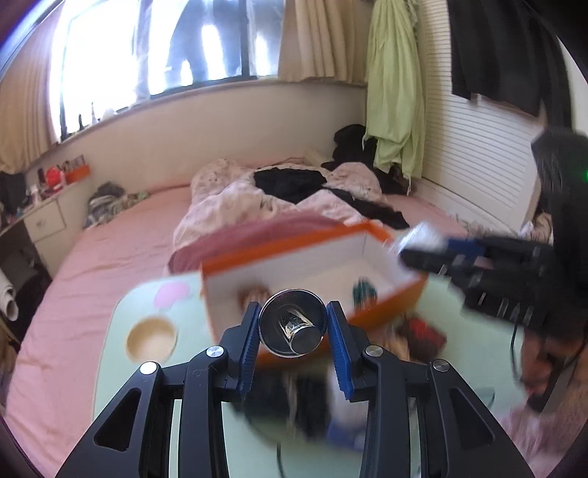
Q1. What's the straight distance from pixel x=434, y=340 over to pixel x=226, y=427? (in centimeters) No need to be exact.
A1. ~22 cm

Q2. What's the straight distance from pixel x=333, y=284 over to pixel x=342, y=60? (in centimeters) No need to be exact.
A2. ~120 cm

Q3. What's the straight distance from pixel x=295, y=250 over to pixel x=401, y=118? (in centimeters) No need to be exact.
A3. ~88 cm

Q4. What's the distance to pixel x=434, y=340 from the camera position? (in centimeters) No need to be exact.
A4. ~19 cm

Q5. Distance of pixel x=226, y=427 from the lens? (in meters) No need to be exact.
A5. ~0.15 m

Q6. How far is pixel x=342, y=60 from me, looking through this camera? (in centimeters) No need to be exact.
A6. ~87 cm

